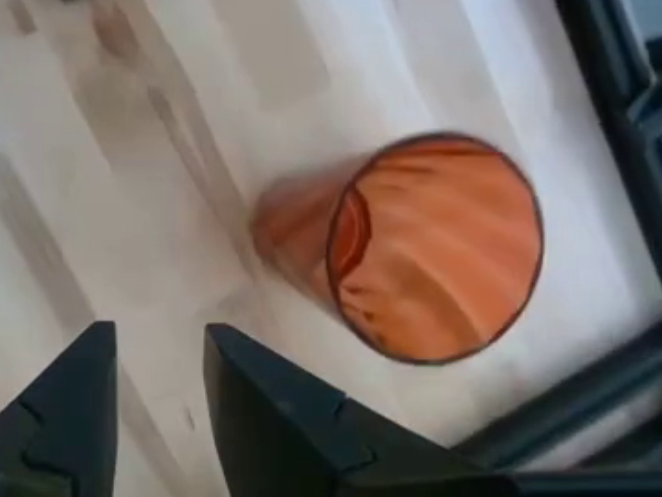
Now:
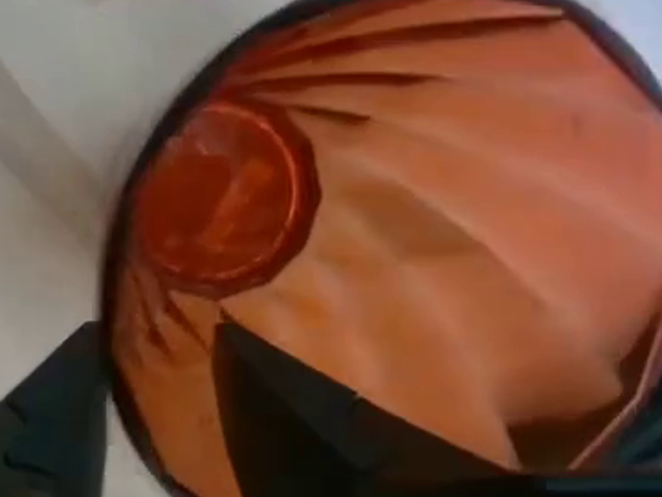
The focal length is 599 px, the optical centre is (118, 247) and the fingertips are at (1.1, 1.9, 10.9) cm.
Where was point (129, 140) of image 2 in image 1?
[271, 191]
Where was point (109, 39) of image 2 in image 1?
[272, 133]
